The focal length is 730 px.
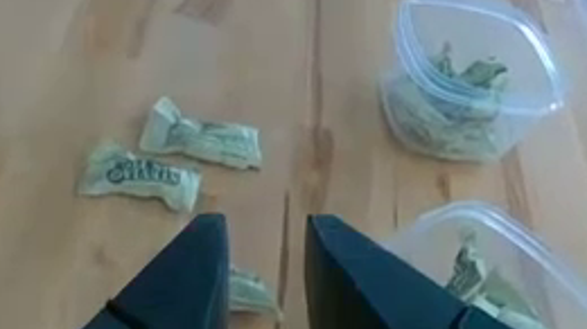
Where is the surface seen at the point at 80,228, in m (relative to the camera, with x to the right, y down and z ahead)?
(-0.093, 0.028, 0.314)

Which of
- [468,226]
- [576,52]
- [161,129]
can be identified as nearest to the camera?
[468,226]

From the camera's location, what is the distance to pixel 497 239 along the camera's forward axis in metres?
0.309

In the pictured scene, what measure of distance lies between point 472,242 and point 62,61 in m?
0.221

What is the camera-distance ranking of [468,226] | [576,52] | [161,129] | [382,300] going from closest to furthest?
[382,300] < [468,226] < [161,129] < [576,52]

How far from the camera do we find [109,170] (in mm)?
327

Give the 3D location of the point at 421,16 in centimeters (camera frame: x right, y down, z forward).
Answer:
(6.8, -8.1, 40.6)

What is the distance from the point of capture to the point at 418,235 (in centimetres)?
30.1

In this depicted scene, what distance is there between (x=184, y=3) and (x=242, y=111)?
0.305 feet

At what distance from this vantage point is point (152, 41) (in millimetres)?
406

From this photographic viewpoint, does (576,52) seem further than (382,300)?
Yes

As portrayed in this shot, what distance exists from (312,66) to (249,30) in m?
0.044

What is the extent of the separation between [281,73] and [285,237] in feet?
0.376

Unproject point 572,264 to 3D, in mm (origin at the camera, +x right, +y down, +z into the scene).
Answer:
(137, 49, 386)

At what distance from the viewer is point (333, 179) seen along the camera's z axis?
0.377 metres

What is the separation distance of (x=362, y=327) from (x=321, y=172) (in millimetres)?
293

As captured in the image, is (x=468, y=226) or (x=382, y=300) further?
(x=468, y=226)

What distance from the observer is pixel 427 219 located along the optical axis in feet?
1.002

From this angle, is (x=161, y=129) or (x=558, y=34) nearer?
(x=161, y=129)

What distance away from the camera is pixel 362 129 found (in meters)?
0.408

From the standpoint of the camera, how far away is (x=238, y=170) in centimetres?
36.2

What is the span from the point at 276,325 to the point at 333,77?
0.554 ft

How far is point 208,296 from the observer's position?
0.079 m
